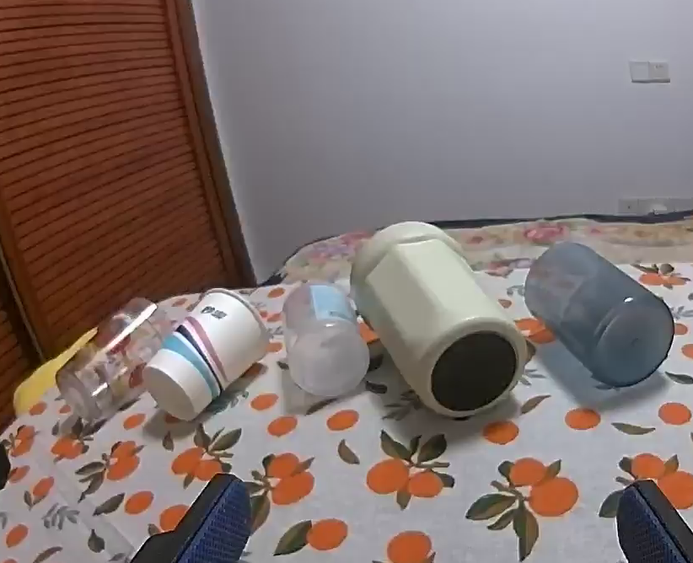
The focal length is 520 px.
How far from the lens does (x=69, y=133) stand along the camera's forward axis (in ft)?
3.119

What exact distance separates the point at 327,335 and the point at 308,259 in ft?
3.785

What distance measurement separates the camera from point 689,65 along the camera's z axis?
5.513 feet

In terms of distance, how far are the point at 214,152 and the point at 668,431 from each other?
141.6cm

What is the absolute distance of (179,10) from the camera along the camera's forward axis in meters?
1.278

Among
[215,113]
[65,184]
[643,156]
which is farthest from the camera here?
[215,113]

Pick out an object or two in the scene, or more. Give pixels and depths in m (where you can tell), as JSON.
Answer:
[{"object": "striped paper cup", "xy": [207, 350], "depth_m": 0.355}, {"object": "cream flask", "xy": [439, 320], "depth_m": 0.275}, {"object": "blue-grey tumbler", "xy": [599, 312], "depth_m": 0.275}, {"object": "clear plastic cup", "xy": [325, 337]}]

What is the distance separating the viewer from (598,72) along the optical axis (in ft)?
6.019

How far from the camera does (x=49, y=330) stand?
86.9 cm

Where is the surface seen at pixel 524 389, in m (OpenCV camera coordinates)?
(0.110, 0.067, 0.305)

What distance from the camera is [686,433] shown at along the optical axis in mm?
228

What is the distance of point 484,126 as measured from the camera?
6.830 ft

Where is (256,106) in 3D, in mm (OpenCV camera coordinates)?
(-442, -826, 2343)

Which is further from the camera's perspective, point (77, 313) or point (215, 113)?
point (215, 113)

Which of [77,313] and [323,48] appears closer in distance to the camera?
[77,313]

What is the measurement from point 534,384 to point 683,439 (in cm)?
10.5

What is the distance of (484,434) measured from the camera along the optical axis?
27.6cm

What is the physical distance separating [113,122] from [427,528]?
1.143 m
